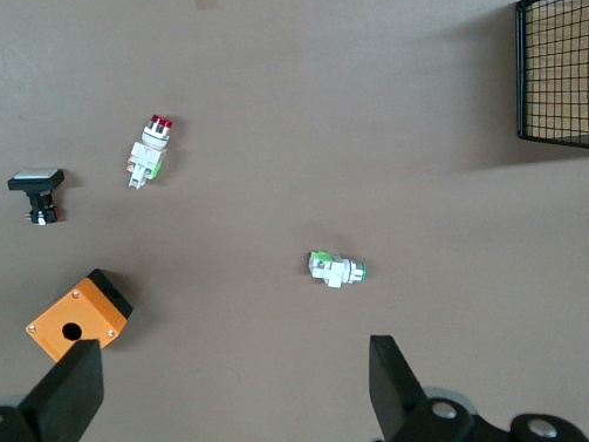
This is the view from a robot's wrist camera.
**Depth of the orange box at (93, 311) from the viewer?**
0.489 m

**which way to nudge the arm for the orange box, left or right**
left

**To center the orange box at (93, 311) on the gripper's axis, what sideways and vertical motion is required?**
0.179 m to the left / 0.112 m down

